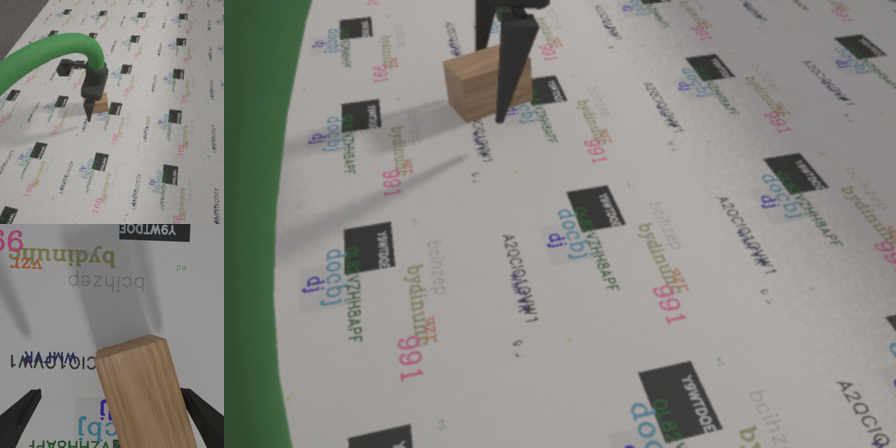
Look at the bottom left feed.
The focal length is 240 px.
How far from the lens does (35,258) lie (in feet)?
0.60

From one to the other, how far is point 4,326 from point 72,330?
5.3 cm

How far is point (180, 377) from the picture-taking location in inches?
7.60

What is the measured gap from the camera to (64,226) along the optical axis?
0.18 meters

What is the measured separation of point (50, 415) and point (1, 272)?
0.12 m

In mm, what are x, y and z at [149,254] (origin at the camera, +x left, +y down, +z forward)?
(-29, -64, 186)

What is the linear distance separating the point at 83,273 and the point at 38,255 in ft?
0.12

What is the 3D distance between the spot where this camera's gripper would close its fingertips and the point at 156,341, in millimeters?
53

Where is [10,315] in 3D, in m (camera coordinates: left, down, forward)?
(0.080, -0.016, 0.186)

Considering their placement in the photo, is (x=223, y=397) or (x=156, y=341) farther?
(x=223, y=397)

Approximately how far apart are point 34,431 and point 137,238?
174 mm

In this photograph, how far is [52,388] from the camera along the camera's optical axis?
0.19 metres

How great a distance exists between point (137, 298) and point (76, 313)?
4.9 cm

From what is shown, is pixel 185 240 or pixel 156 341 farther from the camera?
pixel 185 240

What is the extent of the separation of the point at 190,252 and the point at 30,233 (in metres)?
0.12

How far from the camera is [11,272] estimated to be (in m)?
0.18

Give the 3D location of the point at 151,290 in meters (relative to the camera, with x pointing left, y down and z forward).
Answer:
(-0.031, -0.036, 0.188)

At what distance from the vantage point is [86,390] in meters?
0.19

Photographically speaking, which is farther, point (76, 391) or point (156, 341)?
point (76, 391)

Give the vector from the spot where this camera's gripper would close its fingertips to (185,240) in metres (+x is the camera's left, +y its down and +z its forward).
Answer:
(-0.058, -0.114, 0.019)

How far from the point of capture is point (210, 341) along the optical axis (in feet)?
0.63

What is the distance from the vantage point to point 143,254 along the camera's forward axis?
0.610ft

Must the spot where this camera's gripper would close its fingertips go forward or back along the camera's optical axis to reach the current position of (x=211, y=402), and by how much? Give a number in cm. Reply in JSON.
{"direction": "forward", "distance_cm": 2.8}

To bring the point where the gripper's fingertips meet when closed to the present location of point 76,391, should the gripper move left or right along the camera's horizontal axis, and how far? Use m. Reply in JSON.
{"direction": "left", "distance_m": 0.028}

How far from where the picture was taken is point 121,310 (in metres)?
0.19
